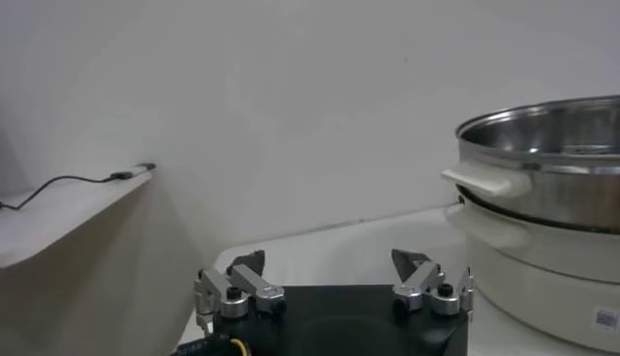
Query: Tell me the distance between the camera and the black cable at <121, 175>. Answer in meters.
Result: 0.607 meters
